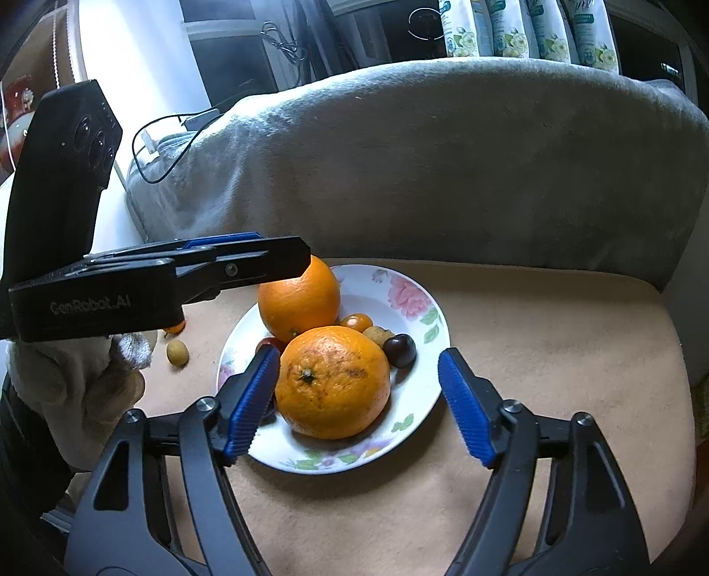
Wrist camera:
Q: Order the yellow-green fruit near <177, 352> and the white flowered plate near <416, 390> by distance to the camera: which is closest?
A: white flowered plate
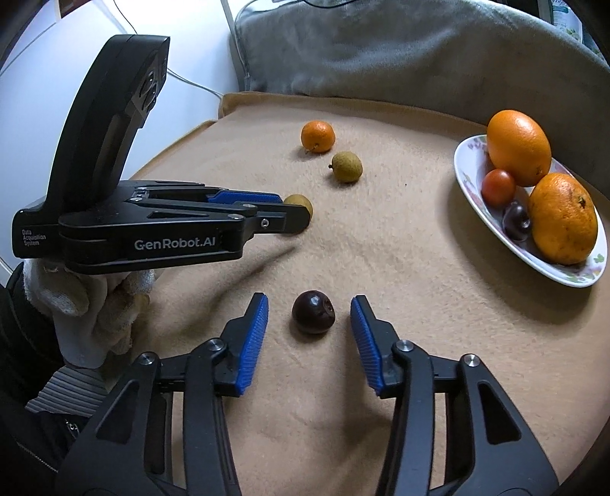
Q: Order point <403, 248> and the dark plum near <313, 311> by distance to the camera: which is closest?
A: dark plum near <313, 311>
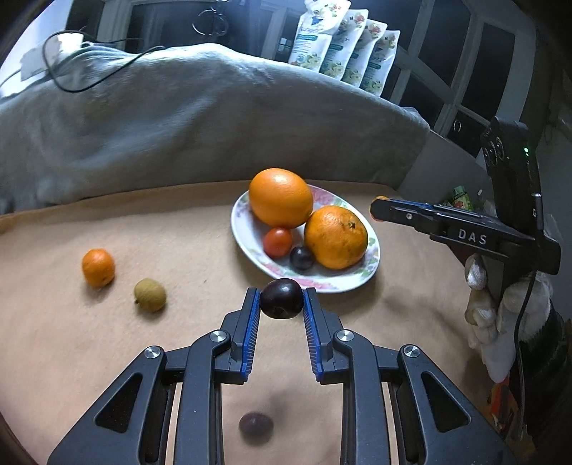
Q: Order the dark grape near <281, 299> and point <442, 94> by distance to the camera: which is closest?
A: dark grape near <281, 299>
